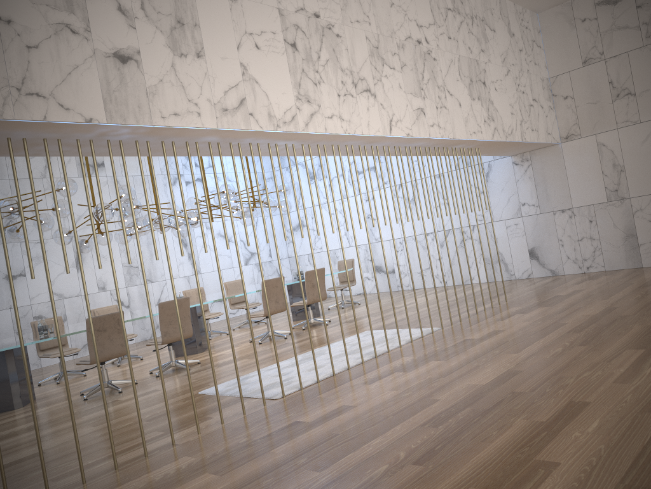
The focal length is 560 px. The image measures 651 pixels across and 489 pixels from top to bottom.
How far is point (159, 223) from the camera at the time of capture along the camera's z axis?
867 cm

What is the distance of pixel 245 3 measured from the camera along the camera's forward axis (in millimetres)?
5287

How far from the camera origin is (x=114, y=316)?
715cm

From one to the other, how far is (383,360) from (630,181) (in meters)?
6.51

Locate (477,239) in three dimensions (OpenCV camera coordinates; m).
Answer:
(3.26, -0.12, 12.09)

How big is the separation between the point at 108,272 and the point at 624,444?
36.7 ft

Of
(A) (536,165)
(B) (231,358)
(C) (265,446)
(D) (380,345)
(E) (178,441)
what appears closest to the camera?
(C) (265,446)

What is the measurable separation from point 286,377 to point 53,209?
462 centimetres

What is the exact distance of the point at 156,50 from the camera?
14.8ft

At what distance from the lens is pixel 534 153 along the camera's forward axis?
11.0 m

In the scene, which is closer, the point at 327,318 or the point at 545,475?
the point at 545,475

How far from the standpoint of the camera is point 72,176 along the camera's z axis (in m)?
12.0

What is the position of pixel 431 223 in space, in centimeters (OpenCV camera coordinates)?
(241, -47, 1282)

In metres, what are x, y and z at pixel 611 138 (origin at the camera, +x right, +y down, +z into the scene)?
(5.13, -1.89, 10.09)

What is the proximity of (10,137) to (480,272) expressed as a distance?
32.6 feet

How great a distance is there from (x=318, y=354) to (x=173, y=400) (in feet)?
6.21

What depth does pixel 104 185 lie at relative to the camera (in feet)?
40.9

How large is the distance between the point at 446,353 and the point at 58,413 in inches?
175

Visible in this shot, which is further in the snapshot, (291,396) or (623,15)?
(623,15)

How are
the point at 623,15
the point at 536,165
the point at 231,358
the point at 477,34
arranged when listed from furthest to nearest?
the point at 536,165
the point at 623,15
the point at 477,34
the point at 231,358

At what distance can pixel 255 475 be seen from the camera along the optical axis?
3.52 meters

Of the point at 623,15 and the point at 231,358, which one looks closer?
the point at 231,358

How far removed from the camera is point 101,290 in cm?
1210
